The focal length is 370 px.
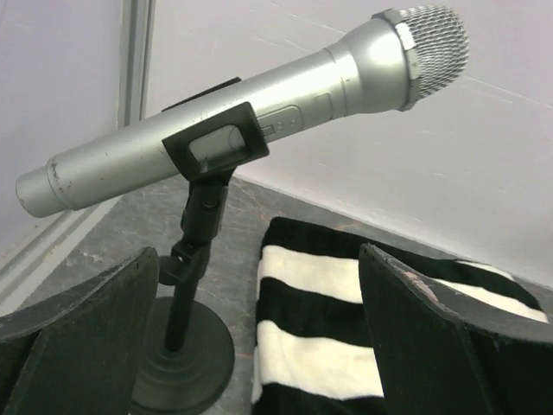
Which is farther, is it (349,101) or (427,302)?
(349,101)

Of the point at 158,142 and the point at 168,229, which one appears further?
the point at 168,229

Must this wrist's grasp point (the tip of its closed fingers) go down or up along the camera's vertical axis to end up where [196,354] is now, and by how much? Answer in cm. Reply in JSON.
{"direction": "down", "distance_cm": 10.6}

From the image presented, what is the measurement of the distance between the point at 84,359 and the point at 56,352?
1.3 centimetres

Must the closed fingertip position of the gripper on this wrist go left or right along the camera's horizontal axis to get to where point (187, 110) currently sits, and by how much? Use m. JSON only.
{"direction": "left", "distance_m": 0.036}

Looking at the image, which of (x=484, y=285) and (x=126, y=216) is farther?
(x=484, y=285)

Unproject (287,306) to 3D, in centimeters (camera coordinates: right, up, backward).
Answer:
(1.0, -9.9, -37.3)

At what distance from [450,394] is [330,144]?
1.638ft

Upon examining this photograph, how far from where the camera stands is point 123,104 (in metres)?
0.538

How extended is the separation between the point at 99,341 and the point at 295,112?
12.8cm

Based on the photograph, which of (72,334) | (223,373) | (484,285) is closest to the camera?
(72,334)

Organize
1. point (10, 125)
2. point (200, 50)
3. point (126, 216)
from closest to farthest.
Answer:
point (10, 125) → point (126, 216) → point (200, 50)

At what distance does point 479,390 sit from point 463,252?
23.47 inches

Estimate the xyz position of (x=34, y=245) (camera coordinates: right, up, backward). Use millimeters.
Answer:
(-257, -41, -383)

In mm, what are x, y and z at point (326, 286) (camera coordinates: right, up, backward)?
(54, -87, -414)

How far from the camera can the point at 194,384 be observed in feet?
0.980

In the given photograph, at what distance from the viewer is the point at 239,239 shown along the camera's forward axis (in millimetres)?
469

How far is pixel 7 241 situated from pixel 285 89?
14.70 inches

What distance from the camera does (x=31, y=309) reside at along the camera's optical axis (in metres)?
0.086

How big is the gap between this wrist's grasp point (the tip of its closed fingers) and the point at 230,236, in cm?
32.4

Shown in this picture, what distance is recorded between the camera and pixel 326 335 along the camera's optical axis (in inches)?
14.35

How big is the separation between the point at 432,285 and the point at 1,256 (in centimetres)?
43.0

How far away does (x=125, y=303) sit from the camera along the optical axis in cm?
11.1

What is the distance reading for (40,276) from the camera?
1.142 ft

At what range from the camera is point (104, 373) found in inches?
3.80

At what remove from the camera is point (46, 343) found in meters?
0.070

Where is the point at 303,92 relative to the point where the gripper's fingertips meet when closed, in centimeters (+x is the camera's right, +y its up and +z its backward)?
(2.0, 7.2, -2.6)
